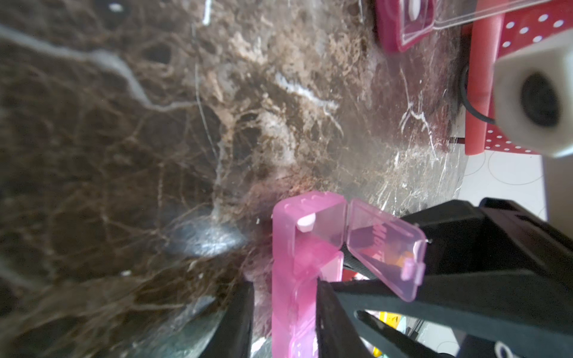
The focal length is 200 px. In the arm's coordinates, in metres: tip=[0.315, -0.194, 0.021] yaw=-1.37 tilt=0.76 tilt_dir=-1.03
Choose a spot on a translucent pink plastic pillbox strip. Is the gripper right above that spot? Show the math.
Translucent pink plastic pillbox strip: pixel (397, 237)
Spot straight below the gripper: (283, 292)
Gap right in the image ≈ 0.032 m
Gap up in the image ≈ 0.029 m
Image right, in the arm's axes = (cos(yaw), sin(yaw)) = (cos(-1.37), sin(-1.37)) = (0.199, -0.980)
Image up, in the arm's axes = (-sin(yaw), cos(yaw)) = (0.980, 0.199)
Move = gap right × image right + gap up × image up = 0.032 × (0.199, -0.980) + 0.029 × (0.980, 0.199) = (0.035, -0.026) m
Goal = tip + move = (0.315, -0.194) + (0.035, -0.026) = (0.350, -0.220) m
Distance to move = √(0.035² + (-0.026)²) = 0.044 m
Lined up (within 0.02 m)? 0.044 ≥ 0.02, so no
